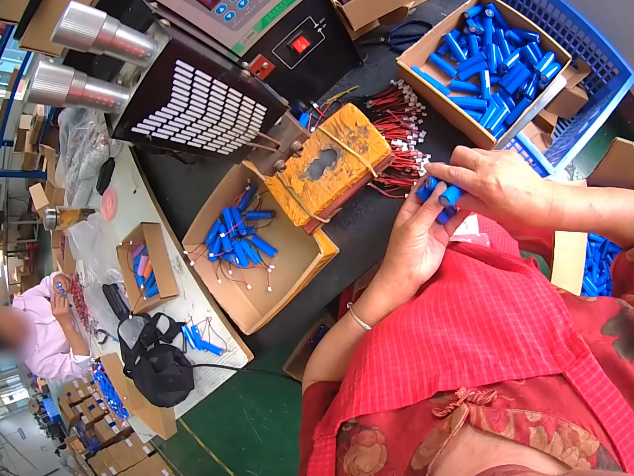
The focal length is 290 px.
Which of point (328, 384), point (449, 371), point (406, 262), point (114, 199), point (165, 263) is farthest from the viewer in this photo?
point (114, 199)

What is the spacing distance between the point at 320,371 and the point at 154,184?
555 mm

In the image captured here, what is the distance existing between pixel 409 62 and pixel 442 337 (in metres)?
0.353

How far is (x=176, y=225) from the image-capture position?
566mm

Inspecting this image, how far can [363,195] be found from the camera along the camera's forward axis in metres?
0.416

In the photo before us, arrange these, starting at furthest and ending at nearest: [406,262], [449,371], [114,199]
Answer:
1. [114,199]
2. [406,262]
3. [449,371]

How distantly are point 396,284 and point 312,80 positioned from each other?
1.171 ft

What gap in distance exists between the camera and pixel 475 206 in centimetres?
26.0

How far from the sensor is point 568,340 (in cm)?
13.8

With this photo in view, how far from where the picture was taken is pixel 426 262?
0.301m

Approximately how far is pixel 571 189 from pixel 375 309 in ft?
0.846

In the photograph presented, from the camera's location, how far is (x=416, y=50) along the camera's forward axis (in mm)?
322

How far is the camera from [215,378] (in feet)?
1.670

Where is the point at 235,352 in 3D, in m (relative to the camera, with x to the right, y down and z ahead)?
(-0.151, 0.205, 0.478)

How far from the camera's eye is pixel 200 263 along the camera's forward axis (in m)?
0.480

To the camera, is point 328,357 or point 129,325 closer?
point 328,357

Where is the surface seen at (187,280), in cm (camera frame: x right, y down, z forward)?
(-25.8, 8.2, 52.1)

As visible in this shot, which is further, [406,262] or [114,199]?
[114,199]

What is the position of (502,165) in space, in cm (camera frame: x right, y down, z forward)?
(17.9, -7.3, 23.1)

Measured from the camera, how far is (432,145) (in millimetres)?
371

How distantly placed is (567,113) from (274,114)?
1.356m

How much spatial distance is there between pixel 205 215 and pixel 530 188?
46.5 cm
